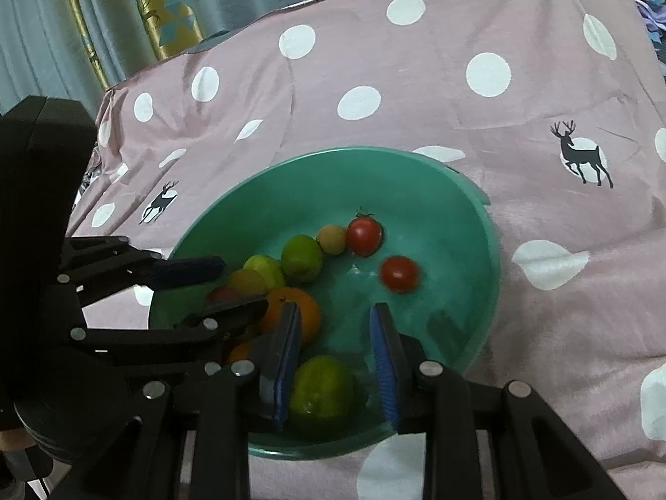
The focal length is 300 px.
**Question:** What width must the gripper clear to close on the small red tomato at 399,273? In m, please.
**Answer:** 0.028

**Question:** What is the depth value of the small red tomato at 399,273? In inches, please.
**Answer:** 7.8

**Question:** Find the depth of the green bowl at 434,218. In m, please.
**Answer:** 0.196

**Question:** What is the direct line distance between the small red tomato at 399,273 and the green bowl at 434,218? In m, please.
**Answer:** 0.044

